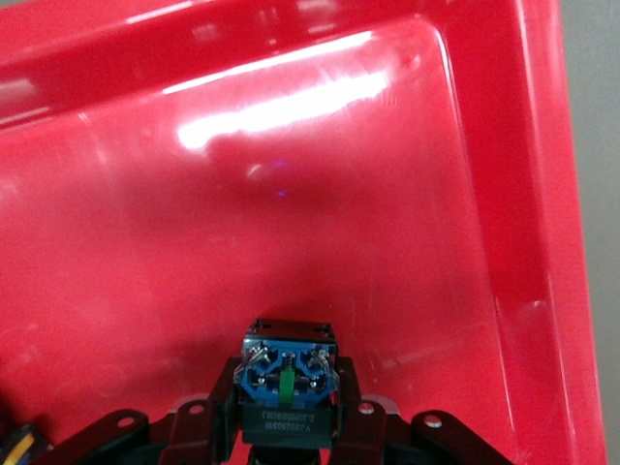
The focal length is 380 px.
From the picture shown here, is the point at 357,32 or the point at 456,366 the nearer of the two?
the point at 357,32

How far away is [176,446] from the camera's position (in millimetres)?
92

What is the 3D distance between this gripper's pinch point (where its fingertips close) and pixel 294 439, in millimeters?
37

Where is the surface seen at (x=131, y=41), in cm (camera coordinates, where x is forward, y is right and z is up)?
(11.5, -5.6, 6.0)

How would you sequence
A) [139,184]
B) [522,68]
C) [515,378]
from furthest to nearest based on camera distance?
[515,378] > [139,184] > [522,68]

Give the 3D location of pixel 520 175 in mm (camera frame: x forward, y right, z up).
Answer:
(134, 75, 22)

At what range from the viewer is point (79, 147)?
14.0 cm

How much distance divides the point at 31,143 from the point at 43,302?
0.209 feet

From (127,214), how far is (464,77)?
0.457ft

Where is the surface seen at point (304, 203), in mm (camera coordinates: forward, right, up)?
(150, -3, 13)

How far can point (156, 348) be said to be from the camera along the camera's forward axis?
16.0cm

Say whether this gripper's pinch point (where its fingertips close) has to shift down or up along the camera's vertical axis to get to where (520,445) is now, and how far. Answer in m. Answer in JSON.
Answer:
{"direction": "down", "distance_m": 0.039}

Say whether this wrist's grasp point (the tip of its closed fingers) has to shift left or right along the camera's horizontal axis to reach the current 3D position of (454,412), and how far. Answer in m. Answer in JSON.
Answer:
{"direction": "right", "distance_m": 0.078}

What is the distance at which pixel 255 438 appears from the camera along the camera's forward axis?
5.03 inches

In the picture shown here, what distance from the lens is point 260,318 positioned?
0.151 metres

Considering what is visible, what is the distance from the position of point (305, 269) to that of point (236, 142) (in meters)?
0.058

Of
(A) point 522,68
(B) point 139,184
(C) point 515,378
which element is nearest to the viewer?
(A) point 522,68

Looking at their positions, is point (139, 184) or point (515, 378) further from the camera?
point (515, 378)

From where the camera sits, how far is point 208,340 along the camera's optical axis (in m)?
0.161

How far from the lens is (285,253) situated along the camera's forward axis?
0.506 feet

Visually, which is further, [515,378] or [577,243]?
[515,378]

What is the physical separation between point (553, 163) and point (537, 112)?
18mm

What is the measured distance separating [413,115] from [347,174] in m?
0.034

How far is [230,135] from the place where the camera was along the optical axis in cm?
14.2

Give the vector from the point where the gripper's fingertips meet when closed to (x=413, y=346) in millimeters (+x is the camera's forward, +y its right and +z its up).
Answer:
(4, 55, 13)

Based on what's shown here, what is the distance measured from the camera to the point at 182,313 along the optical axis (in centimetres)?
15.8

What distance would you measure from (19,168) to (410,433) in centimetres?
16.5
